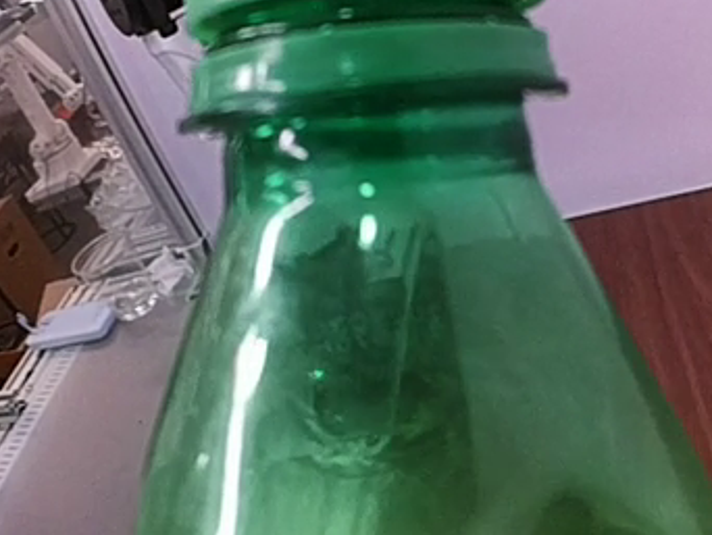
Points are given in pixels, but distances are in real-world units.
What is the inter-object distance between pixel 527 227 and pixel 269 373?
2.5cm

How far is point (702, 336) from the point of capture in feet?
1.632

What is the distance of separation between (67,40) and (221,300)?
772 mm

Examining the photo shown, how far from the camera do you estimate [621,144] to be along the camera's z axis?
2.217ft

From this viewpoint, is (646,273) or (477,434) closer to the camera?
(477,434)

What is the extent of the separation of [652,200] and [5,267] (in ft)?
8.221

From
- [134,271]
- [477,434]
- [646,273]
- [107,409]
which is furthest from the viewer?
[134,271]

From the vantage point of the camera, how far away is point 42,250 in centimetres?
284.3

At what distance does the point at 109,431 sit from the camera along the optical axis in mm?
697

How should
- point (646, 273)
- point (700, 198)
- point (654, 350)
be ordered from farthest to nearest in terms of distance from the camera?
point (700, 198) > point (646, 273) > point (654, 350)

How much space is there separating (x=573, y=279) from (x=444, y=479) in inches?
0.84

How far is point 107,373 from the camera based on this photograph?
0.790 metres

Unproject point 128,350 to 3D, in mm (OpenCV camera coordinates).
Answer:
(-273, 99, 814)

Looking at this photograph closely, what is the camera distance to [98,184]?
1.150 meters

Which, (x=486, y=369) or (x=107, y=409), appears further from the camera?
(x=107, y=409)

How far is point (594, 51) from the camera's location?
624 millimetres

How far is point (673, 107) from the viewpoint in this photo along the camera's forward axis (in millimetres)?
641

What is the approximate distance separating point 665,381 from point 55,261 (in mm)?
2879

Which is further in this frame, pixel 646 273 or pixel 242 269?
pixel 646 273

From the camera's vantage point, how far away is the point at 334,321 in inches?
2.21

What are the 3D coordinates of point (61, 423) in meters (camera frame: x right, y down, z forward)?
(-0.337, 0.177, 0.747)

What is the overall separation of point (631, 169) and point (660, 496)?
69.9 cm

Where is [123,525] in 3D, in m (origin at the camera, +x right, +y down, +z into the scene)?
(-0.209, 0.228, 0.579)
